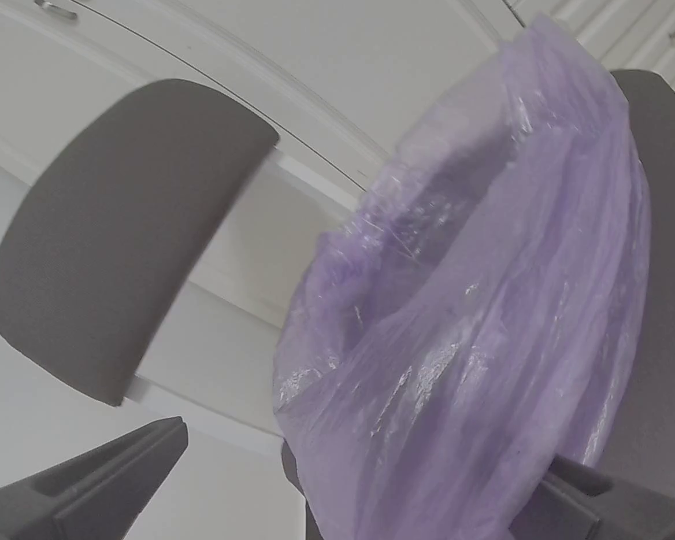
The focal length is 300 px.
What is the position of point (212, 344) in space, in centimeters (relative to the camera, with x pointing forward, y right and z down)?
(78.6, -34.9, 20.8)

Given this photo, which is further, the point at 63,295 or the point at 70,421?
the point at 70,421

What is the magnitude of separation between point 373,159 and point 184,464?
0.736 metres

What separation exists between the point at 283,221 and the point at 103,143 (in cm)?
33.7

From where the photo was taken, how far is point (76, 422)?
43.2 cm

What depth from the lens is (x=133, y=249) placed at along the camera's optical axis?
0.256 m

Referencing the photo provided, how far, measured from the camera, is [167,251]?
273 millimetres

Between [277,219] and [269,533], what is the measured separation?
71.3 cm

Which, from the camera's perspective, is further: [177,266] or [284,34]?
[284,34]

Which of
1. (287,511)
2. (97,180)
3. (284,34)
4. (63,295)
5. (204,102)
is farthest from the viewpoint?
(287,511)

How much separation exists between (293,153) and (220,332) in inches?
22.82

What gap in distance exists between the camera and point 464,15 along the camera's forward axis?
0.360m

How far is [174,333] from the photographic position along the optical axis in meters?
0.728

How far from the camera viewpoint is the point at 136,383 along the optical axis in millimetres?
250

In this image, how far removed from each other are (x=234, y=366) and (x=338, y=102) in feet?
2.312

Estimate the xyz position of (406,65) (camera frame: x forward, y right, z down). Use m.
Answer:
(0.409, 0.110, -0.317)

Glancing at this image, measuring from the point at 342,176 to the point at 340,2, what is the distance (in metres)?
0.280

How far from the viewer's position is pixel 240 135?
0.343 m

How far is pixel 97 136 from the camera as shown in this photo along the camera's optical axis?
262mm

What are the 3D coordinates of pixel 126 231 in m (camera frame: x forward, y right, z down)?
(0.256, -0.208, -0.040)

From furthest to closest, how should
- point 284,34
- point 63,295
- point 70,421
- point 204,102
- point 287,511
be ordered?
point 287,511 → point 70,421 → point 284,34 → point 204,102 → point 63,295

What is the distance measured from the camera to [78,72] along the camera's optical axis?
1.139ft

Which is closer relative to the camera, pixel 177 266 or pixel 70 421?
pixel 177 266
